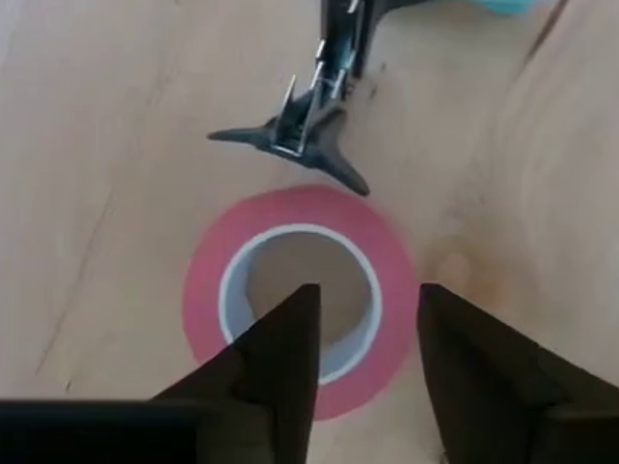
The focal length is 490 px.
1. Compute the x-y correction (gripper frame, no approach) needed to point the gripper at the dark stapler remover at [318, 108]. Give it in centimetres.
You'd move 1.1 centimetres left and 4.2 centimetres up.
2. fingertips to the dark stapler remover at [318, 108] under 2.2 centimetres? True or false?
false
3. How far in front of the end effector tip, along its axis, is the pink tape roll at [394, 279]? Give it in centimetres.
Around 1.7 centimetres forward.
